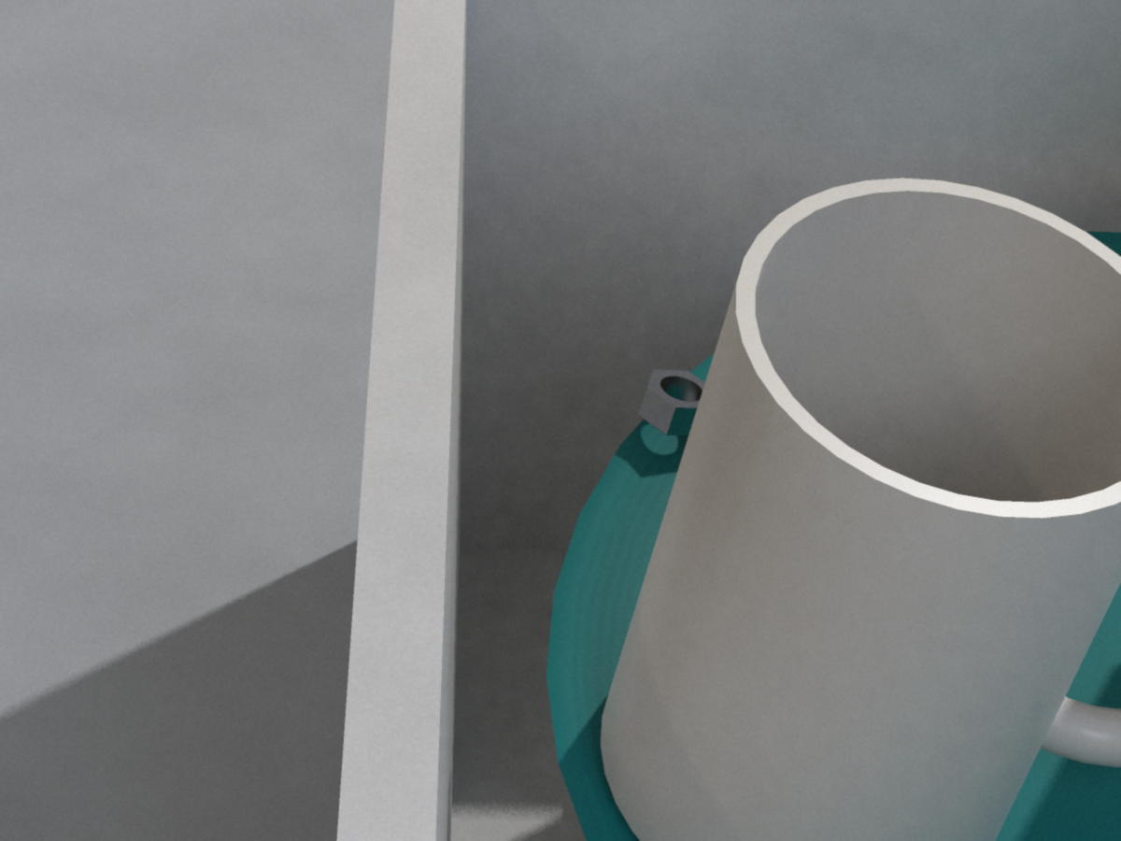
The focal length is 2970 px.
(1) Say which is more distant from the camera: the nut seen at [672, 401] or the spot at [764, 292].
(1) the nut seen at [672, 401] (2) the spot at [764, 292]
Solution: (1)
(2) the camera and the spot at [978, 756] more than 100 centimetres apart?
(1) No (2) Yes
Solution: (1)
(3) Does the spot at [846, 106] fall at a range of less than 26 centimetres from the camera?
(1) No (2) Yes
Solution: (1)
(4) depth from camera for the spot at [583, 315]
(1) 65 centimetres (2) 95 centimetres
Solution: (1)
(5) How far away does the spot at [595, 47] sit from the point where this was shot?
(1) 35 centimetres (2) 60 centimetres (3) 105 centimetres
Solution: (2)
